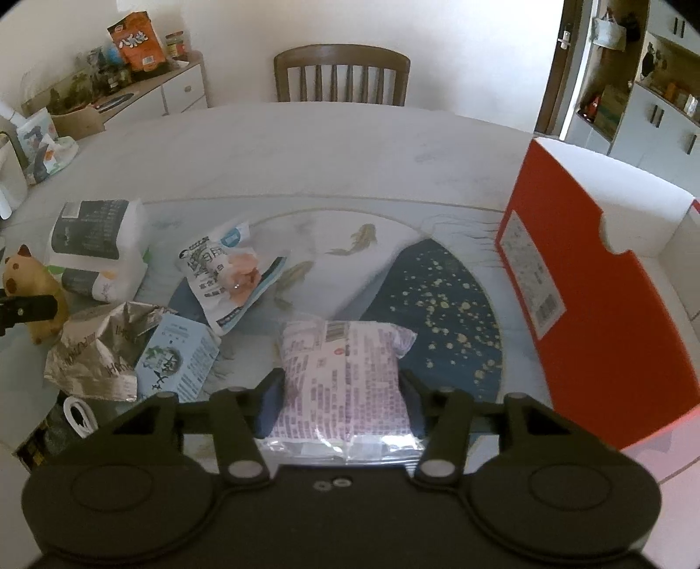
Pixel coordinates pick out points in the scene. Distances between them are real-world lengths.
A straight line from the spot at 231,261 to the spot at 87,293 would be 13 cm long.
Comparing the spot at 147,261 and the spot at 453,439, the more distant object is the spot at 147,261.
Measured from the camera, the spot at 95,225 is 20 cm away.
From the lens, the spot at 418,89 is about 97 cm away.
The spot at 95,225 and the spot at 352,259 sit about 21 cm from each other.
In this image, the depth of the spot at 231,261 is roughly 23 cm.
